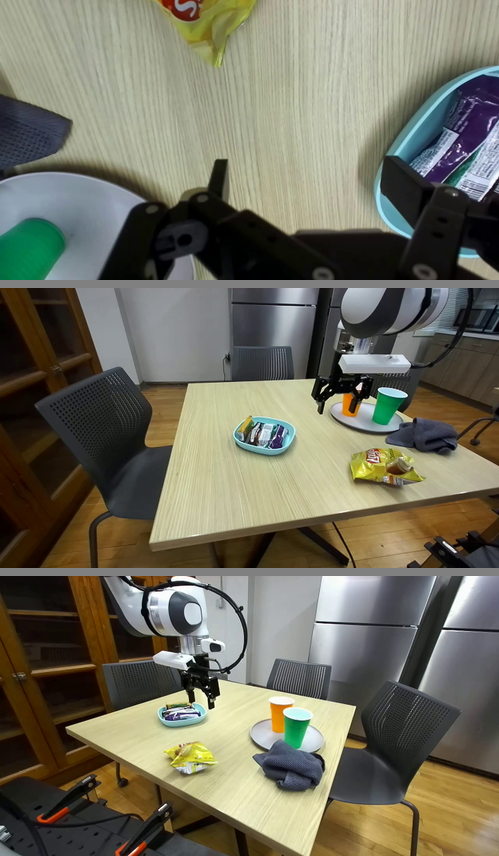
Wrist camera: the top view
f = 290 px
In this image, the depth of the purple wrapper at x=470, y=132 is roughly 9.6 inches.
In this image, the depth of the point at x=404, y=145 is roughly 11.0 inches.
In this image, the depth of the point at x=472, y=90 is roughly 9.6 inches.
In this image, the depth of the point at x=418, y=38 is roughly 9.6 inches.
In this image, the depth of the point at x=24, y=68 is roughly 10.0 inches.
